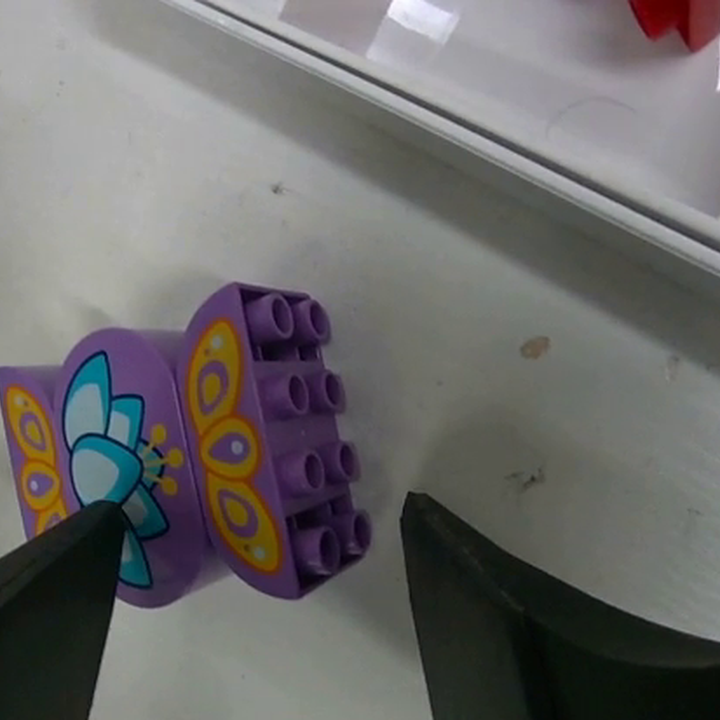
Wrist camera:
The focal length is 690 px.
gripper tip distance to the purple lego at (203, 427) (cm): 2
